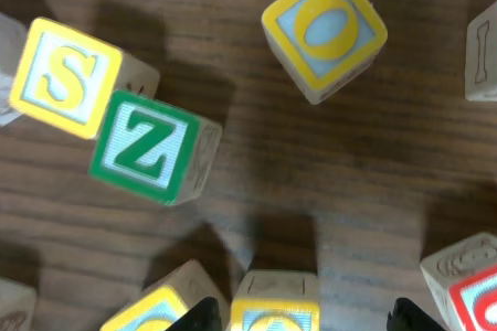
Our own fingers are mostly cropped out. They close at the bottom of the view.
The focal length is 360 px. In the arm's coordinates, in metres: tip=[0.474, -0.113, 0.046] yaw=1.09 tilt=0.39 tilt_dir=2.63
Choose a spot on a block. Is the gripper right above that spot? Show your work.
Block: pixel (72, 70)
Spot straight below the gripper: (298, 282)
Error right in the image ≈ -0.071 m
Error up in the image ≈ 0.070 m
Image right, in the arm's axes = (cos(yaw), sin(yaw)) = (cos(1.09), sin(1.09)) = (0.462, 0.887)
Image up, in the arm's axes = (-sin(yaw), cos(yaw)) = (-0.887, 0.462)
Move = error right × image right + error up × image up = -0.071 × (0.462, 0.887) + 0.070 × (-0.887, 0.462) = (-0.095, -0.031) m
Target = tip + move = (0.474, -0.113) + (-0.095, -0.031) = (0.379, -0.144) m
Distance to move = √((-0.095)² + (-0.031)²) = 0.100 m
Lined up (within 0.02 m)? 0.100 ≥ 0.02, so no
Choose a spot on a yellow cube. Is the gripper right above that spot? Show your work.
Yellow cube: pixel (275, 309)
Spot straight below the gripper: (298, 282)
Error right in the image ≈ -0.008 m
Error up in the image ≈ -0.006 m
Image right, in the arm's axes = (cos(yaw), sin(yaw)) = (cos(1.09), sin(1.09)) = (0.462, 0.887)
Image up, in the arm's axes = (-sin(yaw), cos(yaw)) = (-0.887, 0.462)
Move = error right × image right + error up × image up = -0.008 × (0.462, 0.887) + (-0.006) × (-0.887, 0.462) = (0.002, -0.010) m
Target = tip + move = (0.474, -0.113) + (0.002, -0.010) = (0.476, -0.123) m
Distance to move = √(0.002² + (-0.010)²) = 0.010 m
Lined up (within 0.02 m)? 0.010 < 0.02, so yes
